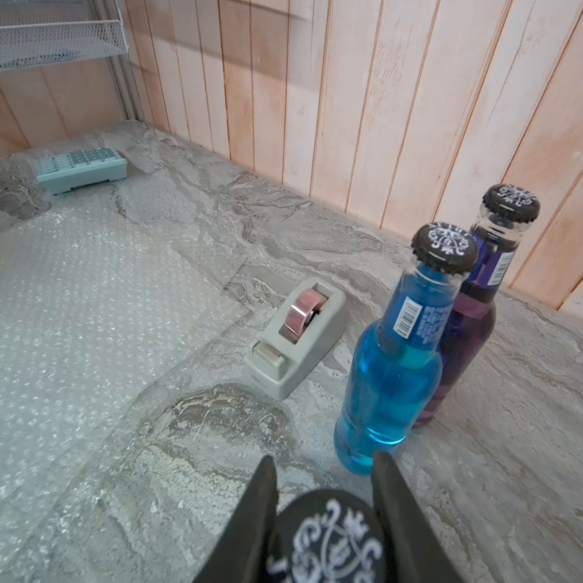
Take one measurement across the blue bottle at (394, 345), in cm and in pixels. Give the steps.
Physical span ≈ 4.9 cm
Edges: (360, 335), (441, 360)
Apparent span = √((441 − 360)² + (360 − 335)²) = 85 px
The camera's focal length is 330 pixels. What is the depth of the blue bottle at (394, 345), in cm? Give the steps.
Distance from the camera = focal length × physical span ÷ apparent span = 330 × 4.9 ÷ 85 = 19.0 cm
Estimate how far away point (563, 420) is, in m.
0.32
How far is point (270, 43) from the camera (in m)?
0.49
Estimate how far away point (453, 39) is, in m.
0.37
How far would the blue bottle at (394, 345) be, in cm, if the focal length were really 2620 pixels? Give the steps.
Distance from the camera = focal length × physical span ÷ apparent span = 2620 × 4.9 ÷ 85 = 151.0 cm
